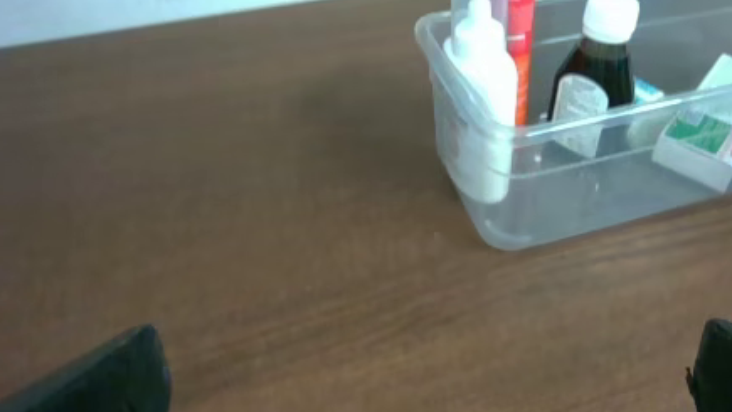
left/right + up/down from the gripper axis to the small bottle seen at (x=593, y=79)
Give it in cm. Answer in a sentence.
To center the small bottle seen at (x=593, y=79) on the tool axis, the gripper moves 9.7 cm to the right and 3.2 cm down.

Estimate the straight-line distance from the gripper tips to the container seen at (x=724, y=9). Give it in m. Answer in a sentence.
The separation between the fingertips and the container seen at (x=724, y=9) measures 0.413 m.

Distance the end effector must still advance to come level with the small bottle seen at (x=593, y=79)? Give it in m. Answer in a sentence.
The small bottle seen at (x=593, y=79) lies ahead of the gripper tips, along the gripper axis, by 0.254 m.

